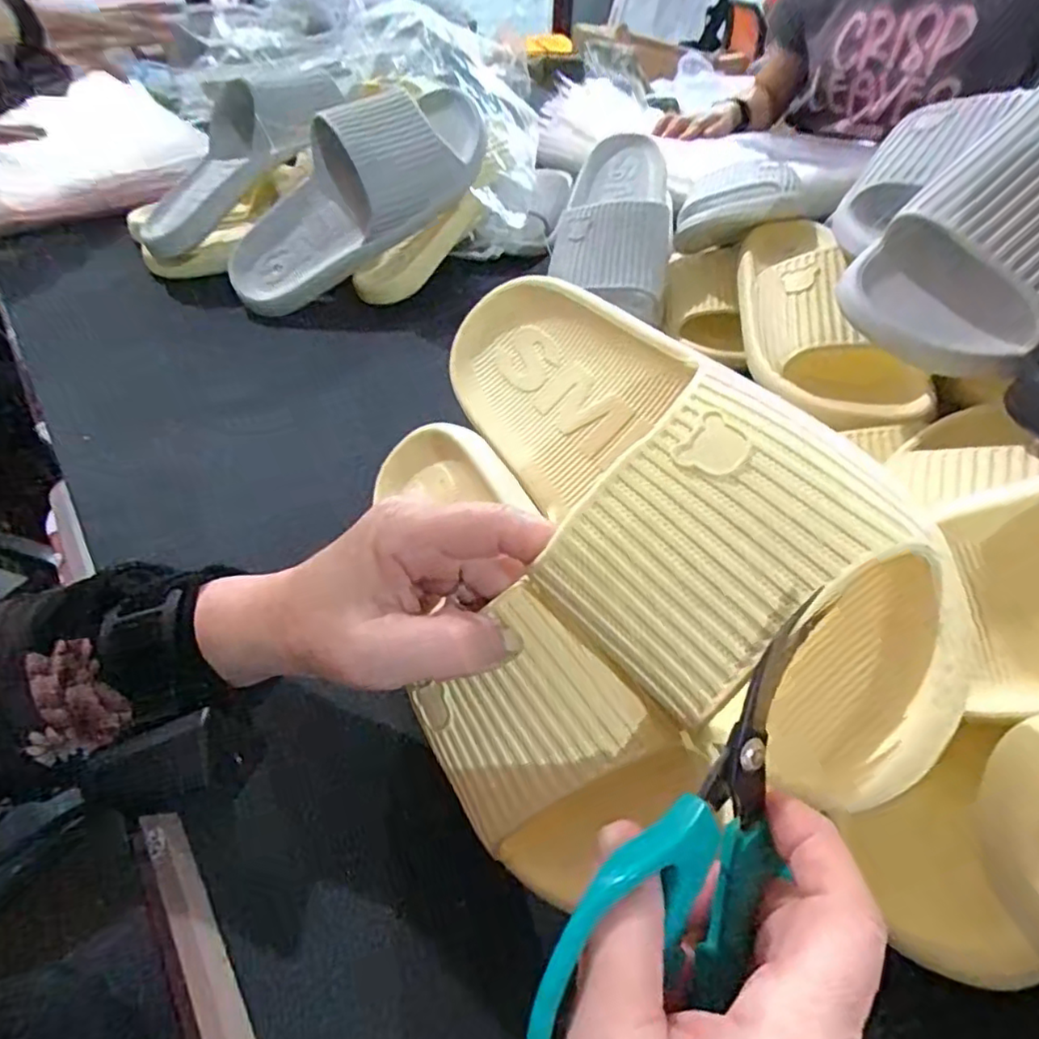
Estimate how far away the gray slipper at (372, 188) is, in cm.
57.7
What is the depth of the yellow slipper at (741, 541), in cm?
23.8
